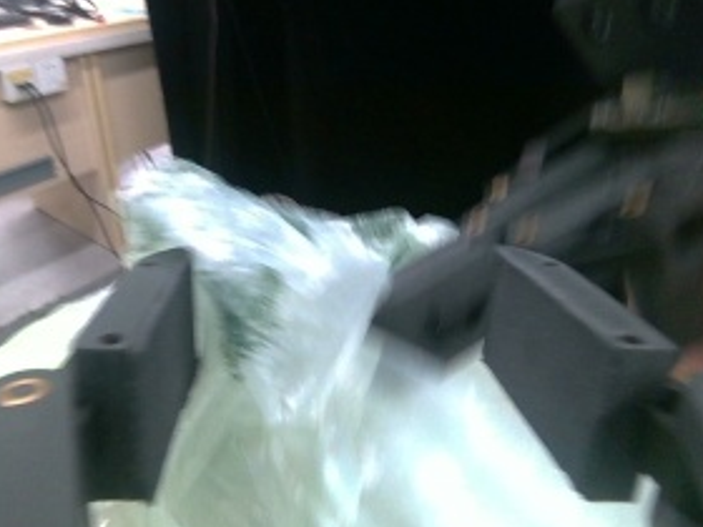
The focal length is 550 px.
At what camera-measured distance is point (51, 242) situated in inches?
74.28

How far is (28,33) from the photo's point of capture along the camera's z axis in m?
1.385

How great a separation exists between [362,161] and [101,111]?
80.8 centimetres

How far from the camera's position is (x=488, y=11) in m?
1.151

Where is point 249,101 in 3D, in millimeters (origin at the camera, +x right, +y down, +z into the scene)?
(-303, -482, 1589)

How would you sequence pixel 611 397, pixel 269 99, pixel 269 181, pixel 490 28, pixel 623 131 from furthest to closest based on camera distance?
pixel 269 181 → pixel 269 99 → pixel 490 28 → pixel 623 131 → pixel 611 397

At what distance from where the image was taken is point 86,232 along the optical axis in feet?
6.262

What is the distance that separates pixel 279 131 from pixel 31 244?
1.024m

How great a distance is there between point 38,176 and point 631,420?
5.696 feet

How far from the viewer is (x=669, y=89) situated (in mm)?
171

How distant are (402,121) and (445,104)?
132 millimetres

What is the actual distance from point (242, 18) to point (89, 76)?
19.44 inches

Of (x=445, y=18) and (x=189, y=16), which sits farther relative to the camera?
(x=189, y=16)

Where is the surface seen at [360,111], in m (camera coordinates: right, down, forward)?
(0.020, -0.407, 1.467)

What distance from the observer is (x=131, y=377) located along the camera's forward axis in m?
0.071

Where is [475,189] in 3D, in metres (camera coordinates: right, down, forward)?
(0.296, -0.180, 1.363)

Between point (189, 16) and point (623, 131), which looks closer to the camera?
point (623, 131)

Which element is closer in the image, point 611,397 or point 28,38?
point 611,397

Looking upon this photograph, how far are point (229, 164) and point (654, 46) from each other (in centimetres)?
156.2

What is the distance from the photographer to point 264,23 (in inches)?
57.92

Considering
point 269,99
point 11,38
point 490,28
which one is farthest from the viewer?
point 269,99

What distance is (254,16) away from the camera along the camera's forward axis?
56.86 inches

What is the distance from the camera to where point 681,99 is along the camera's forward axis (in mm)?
164
